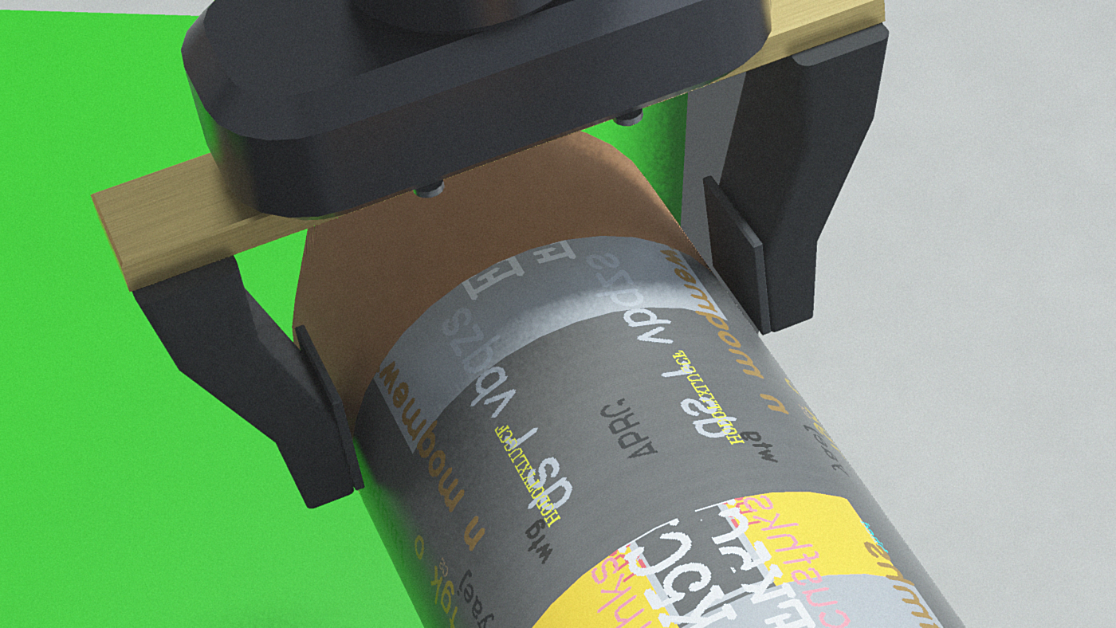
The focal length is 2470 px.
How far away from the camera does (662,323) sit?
16.14 inches

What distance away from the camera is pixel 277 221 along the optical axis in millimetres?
386

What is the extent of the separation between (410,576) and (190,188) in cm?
7.6

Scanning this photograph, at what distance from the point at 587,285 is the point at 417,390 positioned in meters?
0.034

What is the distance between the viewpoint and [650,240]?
0.433 metres

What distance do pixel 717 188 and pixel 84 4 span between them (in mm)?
1782

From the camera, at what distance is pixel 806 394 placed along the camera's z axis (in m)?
1.890

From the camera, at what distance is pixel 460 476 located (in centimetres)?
40.1

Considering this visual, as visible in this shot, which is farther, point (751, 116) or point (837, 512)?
point (751, 116)

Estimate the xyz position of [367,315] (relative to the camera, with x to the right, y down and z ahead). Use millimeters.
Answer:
(-33, 0, 433)

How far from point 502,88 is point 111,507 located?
45.9cm

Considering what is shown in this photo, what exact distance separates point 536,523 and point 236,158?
0.239 feet

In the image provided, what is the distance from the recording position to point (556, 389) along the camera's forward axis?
399 mm

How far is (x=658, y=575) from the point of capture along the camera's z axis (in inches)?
14.47

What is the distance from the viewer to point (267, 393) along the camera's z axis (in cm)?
40.5

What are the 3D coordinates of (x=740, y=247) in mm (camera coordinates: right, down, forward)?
(32, -12, 437)

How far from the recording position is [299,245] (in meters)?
0.859

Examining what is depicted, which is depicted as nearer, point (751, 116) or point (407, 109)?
point (407, 109)

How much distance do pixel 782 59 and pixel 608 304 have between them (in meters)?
0.050

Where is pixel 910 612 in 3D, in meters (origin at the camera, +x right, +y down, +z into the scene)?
(0.052, 0.044, 0.366)
